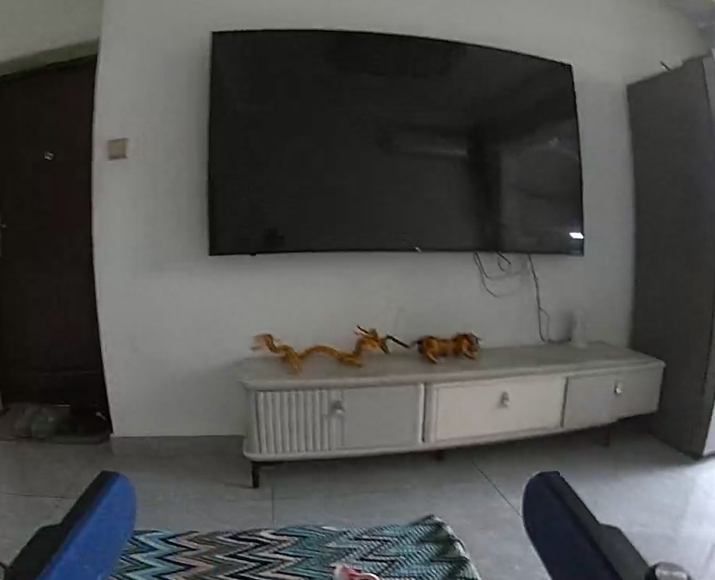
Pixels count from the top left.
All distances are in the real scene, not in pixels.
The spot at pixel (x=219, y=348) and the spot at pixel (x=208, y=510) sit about 0.63m from each other.
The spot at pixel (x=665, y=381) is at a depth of 1.85m.
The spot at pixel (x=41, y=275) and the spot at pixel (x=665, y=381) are 3.20m apart.
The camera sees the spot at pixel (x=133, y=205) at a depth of 1.68m.
